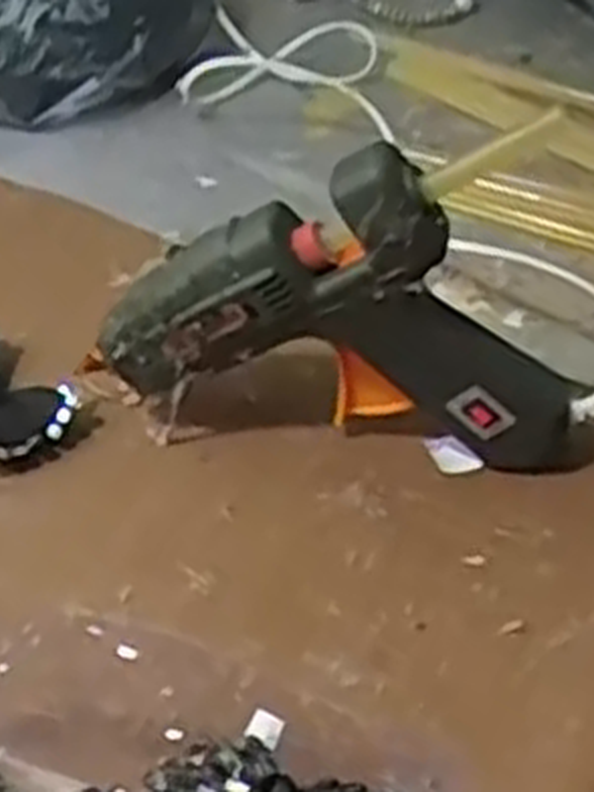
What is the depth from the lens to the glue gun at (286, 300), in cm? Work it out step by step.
Edge pixels: (124, 293), (588, 390)
Physical size parallel to the image plane ≈ 19.8 cm
Size in the image = sqrt((588 - 124)^2 + (390 - 293)^2) = 474 px
Focal length ≈ 1280 px
Depth = focal length * physical size / size in the image = 1280 * 19.8 / 474 = 53.5 cm
